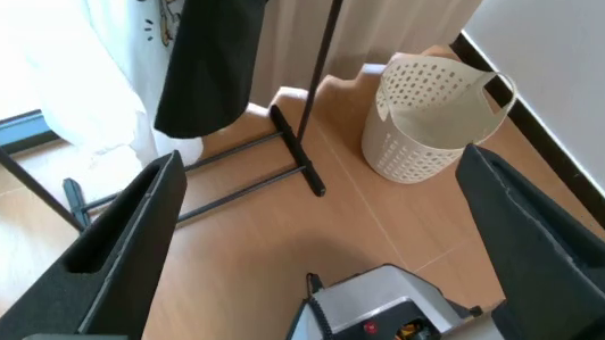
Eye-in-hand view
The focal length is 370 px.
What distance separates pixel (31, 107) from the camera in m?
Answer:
Along the camera's viewing axis, pixel (31, 107) is 1.24 metres out.
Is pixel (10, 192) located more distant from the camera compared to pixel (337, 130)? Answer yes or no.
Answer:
no
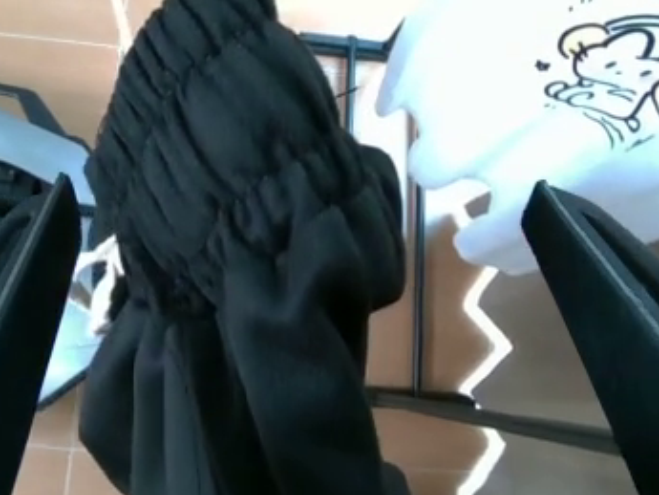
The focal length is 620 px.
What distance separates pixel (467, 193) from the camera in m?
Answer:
Along the camera's viewing axis, pixel (467, 193) is 1.38 metres out.
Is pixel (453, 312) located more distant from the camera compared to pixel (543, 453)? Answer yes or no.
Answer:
yes
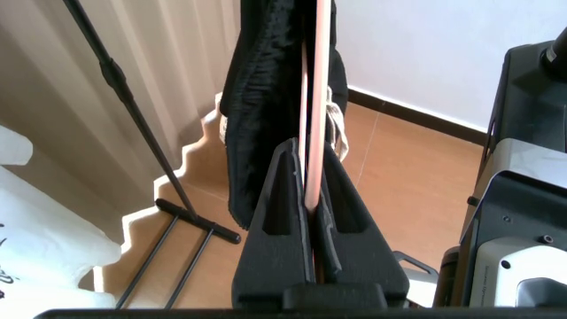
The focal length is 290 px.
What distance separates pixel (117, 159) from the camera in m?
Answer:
Along the camera's viewing axis, pixel (117, 159) is 0.97 metres out.
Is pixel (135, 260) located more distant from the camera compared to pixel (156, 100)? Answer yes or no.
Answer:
yes
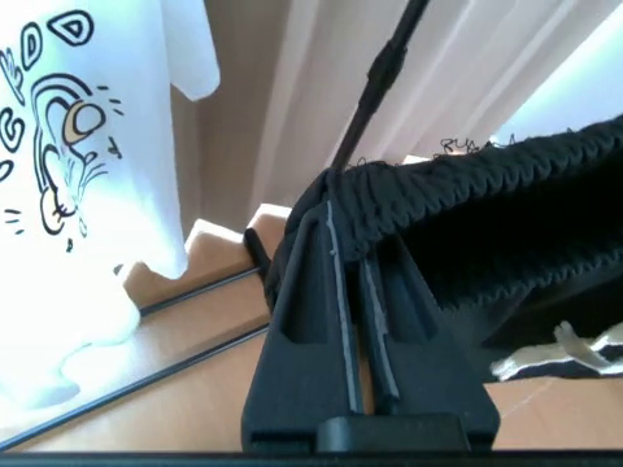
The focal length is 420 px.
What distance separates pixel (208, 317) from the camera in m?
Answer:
Along the camera's viewing axis, pixel (208, 317) is 1.17 metres out.
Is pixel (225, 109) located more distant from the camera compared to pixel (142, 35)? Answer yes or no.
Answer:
yes
